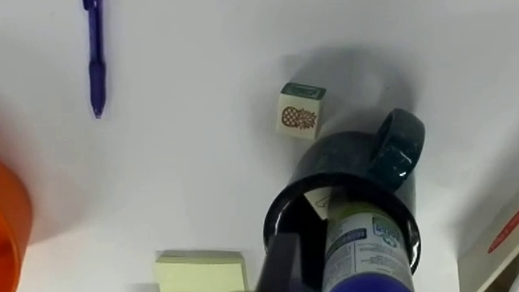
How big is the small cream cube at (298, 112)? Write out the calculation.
Actual span: about 3.7 cm
Edges: (294, 136), (304, 85)
Span in the image = sqrt((304 - 294)^2 + (136 - 85)^2) = 52 px
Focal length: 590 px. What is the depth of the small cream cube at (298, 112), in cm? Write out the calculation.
Distance from the camera = focal length * actual span / span in the image = 590 * 3.7 / 52 = 42.0 cm
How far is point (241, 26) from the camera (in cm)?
42.5
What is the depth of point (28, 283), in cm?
54.2
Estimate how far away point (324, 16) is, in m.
0.415
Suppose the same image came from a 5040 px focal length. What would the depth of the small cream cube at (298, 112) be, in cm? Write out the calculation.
Distance from the camera = focal length * actual span / span in the image = 5040 * 3.7 / 52 = 358.6 cm
